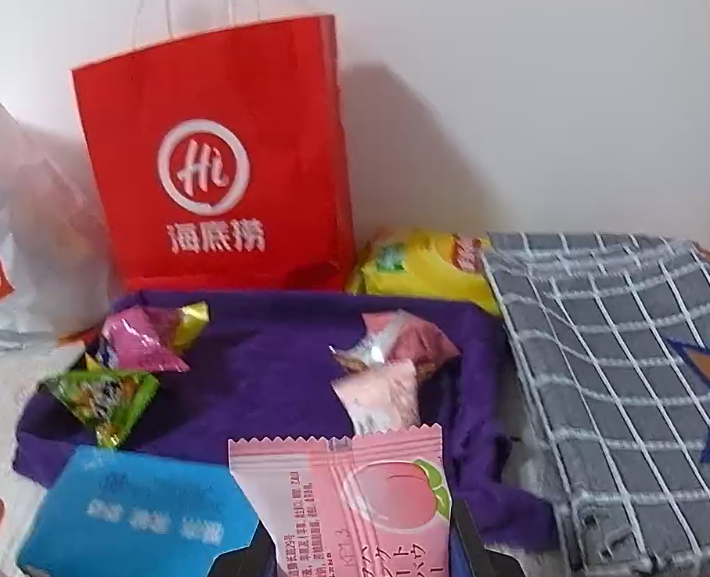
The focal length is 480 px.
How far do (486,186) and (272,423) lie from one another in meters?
0.330

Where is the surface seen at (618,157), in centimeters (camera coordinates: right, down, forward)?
(28.0, -15.6, 46.0)

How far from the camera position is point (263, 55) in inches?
13.08

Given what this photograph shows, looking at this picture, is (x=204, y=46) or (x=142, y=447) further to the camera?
(x=204, y=46)

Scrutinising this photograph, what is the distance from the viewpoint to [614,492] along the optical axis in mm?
214

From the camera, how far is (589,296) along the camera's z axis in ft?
1.299

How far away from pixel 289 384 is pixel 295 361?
1.07 inches

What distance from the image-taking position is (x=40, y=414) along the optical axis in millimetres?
302

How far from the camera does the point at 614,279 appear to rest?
0.402 meters

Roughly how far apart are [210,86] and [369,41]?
0.575 ft

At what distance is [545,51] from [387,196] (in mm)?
231

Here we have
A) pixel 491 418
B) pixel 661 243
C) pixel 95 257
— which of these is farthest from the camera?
pixel 95 257

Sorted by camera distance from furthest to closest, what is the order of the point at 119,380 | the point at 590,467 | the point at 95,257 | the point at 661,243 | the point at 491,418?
the point at 95,257, the point at 661,243, the point at 119,380, the point at 491,418, the point at 590,467

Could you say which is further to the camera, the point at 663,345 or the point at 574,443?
the point at 663,345

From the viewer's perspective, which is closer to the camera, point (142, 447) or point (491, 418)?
point (491, 418)

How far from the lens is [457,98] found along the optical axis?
457 millimetres

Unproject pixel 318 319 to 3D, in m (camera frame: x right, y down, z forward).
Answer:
(-0.031, 0.027, 0.420)

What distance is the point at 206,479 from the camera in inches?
8.47

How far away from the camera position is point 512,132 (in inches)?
18.38

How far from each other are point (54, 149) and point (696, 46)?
2.438 ft

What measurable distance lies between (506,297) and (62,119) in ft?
1.747

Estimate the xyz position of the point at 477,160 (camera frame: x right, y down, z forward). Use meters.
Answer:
(0.126, -0.138, 0.485)

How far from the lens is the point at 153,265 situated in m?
0.443
